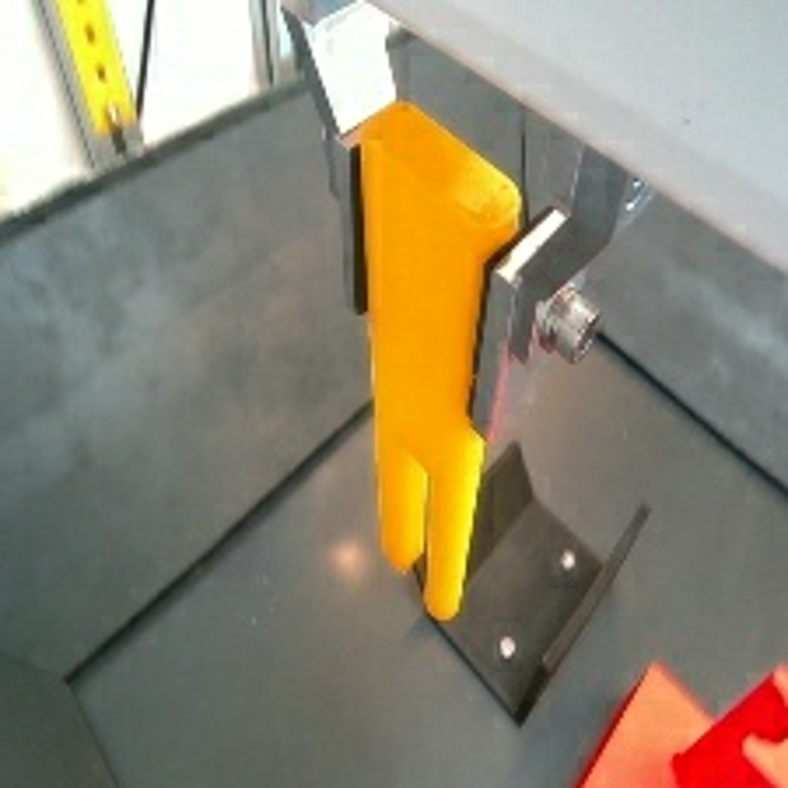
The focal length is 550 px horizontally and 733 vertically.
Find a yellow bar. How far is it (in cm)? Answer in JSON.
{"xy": [113, 96], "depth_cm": 40.9}
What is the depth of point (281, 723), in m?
0.36
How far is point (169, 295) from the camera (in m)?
0.40
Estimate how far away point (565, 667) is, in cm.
38.8
